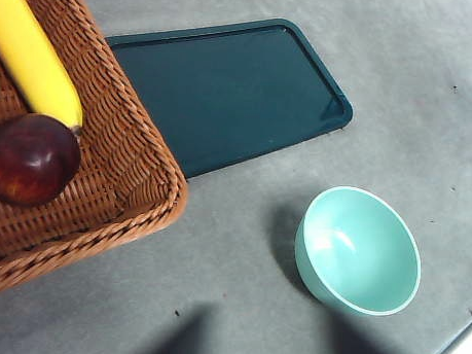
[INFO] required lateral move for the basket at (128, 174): left
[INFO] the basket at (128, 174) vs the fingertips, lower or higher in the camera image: higher
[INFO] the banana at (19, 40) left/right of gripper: left
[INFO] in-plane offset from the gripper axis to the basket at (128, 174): left 113 mm and down 40 mm
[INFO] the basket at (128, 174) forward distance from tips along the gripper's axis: 252 mm
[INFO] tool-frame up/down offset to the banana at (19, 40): up 60 mm
